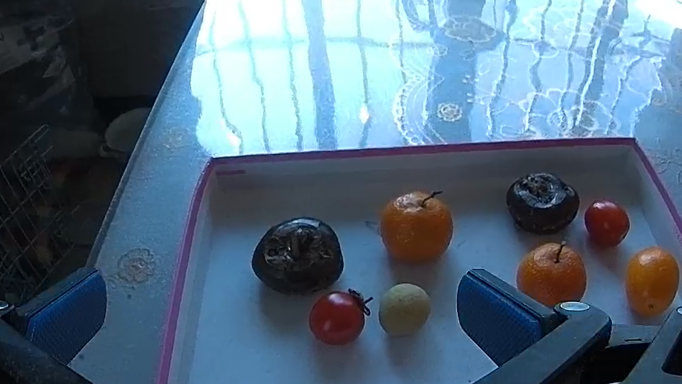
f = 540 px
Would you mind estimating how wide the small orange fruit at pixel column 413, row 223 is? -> 4.2 cm.
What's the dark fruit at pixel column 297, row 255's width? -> 4.9 cm.
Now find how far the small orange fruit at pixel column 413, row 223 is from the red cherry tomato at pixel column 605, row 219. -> 12.3 cm.
